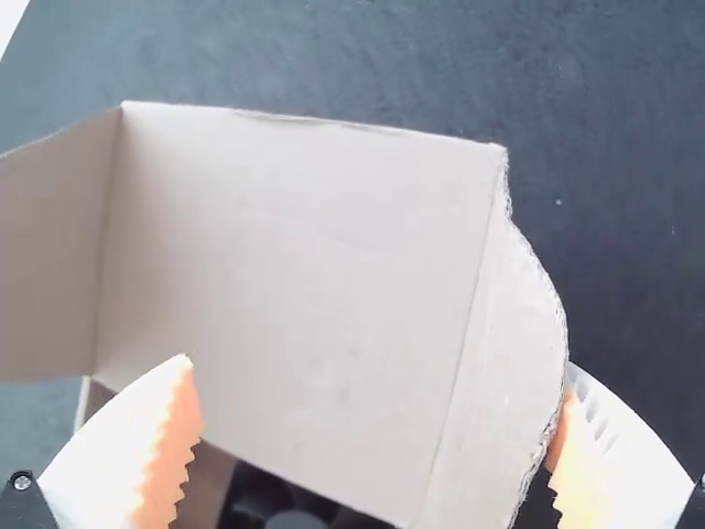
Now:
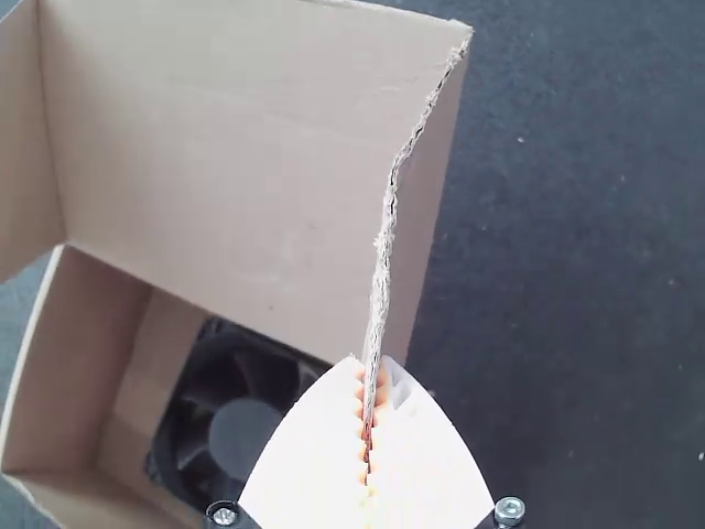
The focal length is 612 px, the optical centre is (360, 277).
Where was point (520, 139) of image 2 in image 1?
[558, 201]
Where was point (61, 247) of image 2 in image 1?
[89, 378]
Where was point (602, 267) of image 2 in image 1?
[653, 336]
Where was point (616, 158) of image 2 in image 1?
[663, 208]
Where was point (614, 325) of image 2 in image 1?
[668, 398]
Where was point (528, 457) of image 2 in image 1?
out of view
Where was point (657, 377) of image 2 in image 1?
out of view
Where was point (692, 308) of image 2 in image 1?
out of view
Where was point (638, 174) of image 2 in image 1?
[688, 224]
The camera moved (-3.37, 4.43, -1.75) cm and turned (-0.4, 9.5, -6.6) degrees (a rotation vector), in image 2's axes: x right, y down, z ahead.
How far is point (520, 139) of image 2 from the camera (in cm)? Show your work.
In image 1: (558, 201)
Lens distortion: too large to triangulate
Depth by eye ≈ 31.2 cm
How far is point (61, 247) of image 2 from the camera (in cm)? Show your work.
In image 1: (89, 378)
Lens distortion: too large to triangulate
Depth by eye ≈ 24.6 cm
